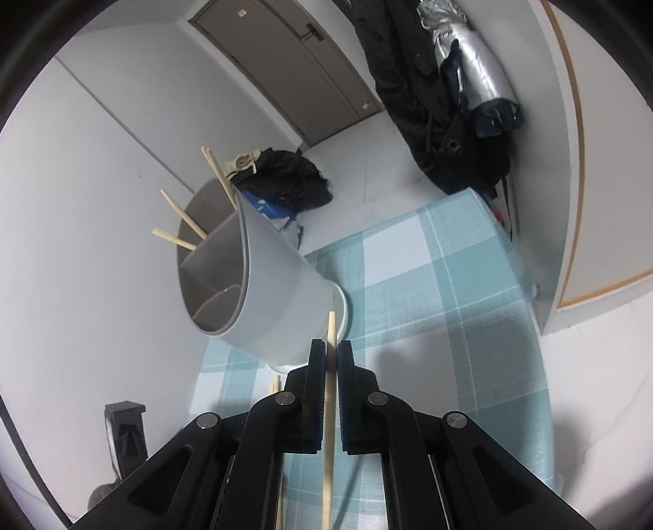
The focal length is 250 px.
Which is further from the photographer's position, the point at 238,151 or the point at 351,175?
the point at 238,151

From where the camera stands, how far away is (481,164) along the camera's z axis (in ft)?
1.053

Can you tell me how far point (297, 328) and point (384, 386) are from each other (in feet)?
0.275

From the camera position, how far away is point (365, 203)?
1166mm

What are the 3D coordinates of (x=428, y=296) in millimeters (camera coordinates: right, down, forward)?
(88, 27, 205)

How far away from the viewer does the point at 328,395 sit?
4.35 inches

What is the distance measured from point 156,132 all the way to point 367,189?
125.7 cm

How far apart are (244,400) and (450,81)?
0.458 meters

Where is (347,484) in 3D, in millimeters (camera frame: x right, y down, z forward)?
(15, 163, 136)

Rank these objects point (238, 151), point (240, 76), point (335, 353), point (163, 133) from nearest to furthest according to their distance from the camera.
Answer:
point (335, 353) < point (163, 133) < point (238, 151) < point (240, 76)

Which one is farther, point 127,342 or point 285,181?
point 285,181

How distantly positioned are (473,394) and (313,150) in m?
2.467

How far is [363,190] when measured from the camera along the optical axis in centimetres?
124.8

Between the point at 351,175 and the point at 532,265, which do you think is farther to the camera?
the point at 351,175

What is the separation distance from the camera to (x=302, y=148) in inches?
94.58

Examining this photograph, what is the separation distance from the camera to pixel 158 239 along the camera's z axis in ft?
3.278

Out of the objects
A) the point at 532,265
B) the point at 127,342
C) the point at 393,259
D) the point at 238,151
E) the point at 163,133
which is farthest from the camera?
the point at 238,151

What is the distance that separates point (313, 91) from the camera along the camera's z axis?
1.947 meters

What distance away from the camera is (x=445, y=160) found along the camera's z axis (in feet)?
1.081

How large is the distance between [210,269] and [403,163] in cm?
122.4

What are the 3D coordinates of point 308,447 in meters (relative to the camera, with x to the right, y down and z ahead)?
(-0.006, 0.055, 0.062)

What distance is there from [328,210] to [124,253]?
40.54 inches

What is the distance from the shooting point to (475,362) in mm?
145
